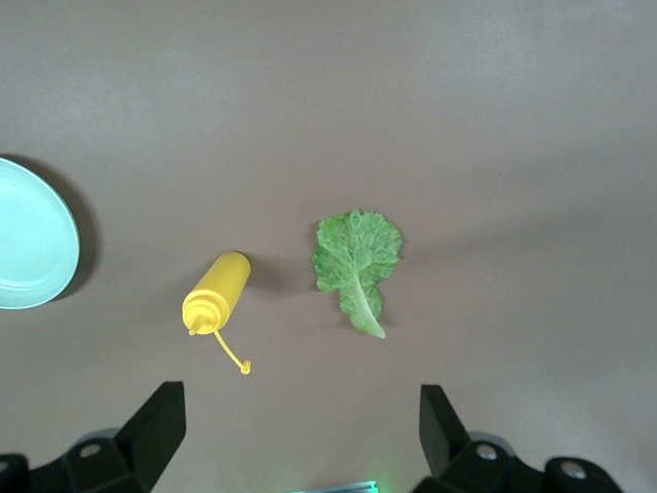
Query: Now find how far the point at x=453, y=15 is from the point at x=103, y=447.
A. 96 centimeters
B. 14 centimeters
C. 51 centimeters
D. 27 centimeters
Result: C. 51 centimeters
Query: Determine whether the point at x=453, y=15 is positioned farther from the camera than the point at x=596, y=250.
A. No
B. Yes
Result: A. No
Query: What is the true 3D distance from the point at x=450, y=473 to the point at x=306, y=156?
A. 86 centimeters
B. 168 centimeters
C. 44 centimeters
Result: C. 44 centimeters
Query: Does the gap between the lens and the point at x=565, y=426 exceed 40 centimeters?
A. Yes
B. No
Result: A. Yes
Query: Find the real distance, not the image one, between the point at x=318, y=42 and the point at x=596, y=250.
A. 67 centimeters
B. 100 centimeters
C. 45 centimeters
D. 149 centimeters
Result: C. 45 centimeters
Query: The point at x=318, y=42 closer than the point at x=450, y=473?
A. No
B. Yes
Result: A. No
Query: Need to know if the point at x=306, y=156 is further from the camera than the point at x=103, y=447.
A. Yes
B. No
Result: A. Yes
